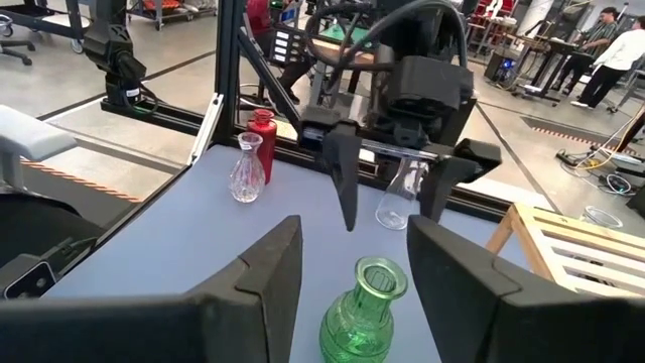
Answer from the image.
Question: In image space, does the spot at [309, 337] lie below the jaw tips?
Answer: yes

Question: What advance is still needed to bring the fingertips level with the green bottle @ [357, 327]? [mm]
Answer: ~158mm

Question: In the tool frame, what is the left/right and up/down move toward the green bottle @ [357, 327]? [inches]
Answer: right: 1.0in, down: 7.8in

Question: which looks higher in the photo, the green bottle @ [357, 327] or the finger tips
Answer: the finger tips

